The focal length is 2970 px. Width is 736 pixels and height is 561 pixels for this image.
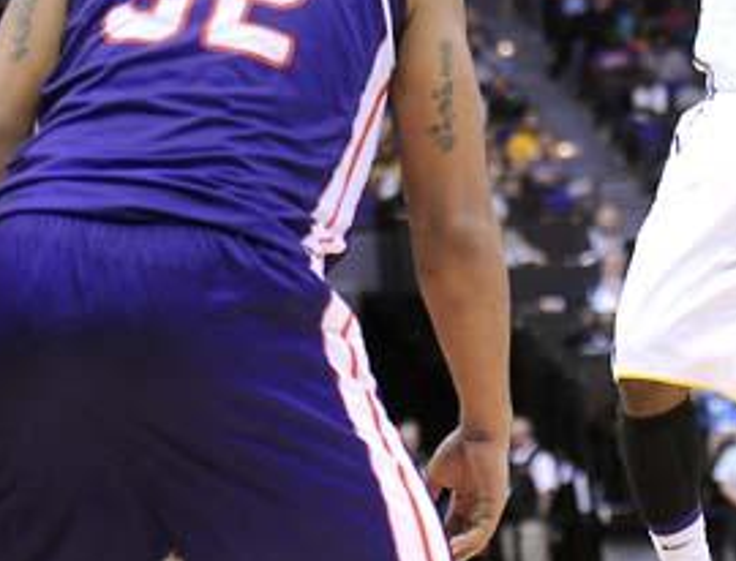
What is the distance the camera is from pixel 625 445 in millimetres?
7726

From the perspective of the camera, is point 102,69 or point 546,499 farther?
point 546,499

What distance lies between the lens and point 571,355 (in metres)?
21.9

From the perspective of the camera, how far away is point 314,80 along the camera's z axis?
185 inches

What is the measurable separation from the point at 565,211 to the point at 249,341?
20.0 meters

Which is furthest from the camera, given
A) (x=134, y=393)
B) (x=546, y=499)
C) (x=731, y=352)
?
(x=546, y=499)

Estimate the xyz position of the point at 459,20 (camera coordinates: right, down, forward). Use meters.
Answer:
(0.15, -0.42, 4.78)

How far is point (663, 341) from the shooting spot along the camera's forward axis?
7440mm

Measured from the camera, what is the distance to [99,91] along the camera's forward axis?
15.5 feet

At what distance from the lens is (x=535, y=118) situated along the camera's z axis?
2632 cm

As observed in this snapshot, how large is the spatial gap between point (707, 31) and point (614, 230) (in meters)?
15.9

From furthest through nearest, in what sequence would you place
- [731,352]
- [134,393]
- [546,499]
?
[546,499]
[731,352]
[134,393]

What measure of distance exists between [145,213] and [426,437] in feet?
62.5

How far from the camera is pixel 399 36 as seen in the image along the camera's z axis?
4.81 metres

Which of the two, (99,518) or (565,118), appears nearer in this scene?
(99,518)

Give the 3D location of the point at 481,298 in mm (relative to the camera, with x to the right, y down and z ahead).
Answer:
(180, 28, 4722)

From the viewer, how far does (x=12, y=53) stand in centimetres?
482

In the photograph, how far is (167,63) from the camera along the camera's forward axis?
4.70 meters

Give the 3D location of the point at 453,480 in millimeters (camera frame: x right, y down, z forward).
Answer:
(142, 332, 4940)

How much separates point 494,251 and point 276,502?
547mm

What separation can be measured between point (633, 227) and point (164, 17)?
808 inches

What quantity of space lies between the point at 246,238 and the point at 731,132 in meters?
3.00

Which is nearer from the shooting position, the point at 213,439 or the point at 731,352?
the point at 213,439
